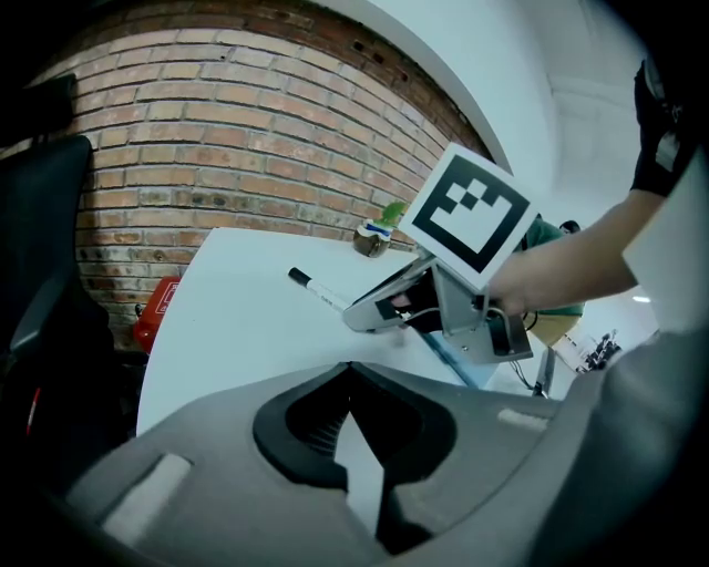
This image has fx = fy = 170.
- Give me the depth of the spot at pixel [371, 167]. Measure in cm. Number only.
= 51.0
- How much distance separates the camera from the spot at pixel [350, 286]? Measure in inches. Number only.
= 10.9
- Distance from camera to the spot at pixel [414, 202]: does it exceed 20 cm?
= no
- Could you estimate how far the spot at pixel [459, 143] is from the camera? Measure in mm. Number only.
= 579
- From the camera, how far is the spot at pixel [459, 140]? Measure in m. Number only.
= 0.569
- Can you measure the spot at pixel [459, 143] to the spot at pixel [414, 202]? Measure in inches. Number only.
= 35.9
